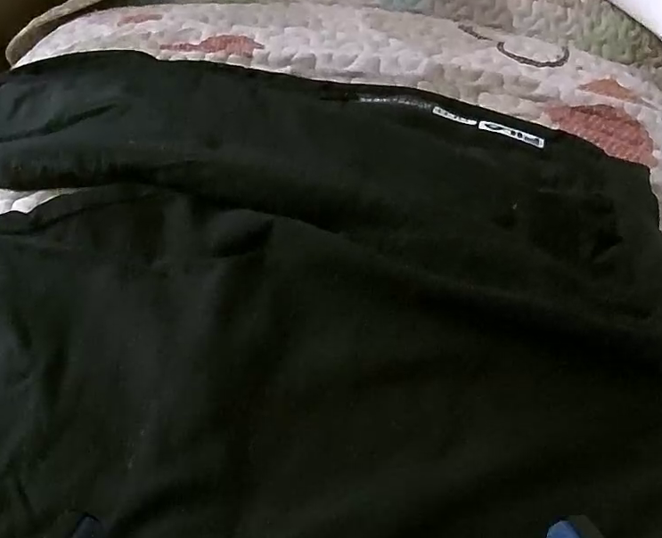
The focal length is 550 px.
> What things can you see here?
A dark garment with a small black-and-white label, a quilted patterned cover beneath it, and the tips of a gripper at the bottom edge.
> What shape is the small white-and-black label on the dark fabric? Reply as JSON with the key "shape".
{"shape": "rectangle"}
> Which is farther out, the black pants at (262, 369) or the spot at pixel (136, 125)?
the spot at pixel (136, 125)
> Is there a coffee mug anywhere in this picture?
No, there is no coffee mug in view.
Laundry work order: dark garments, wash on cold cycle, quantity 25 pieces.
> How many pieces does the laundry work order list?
25 pieces
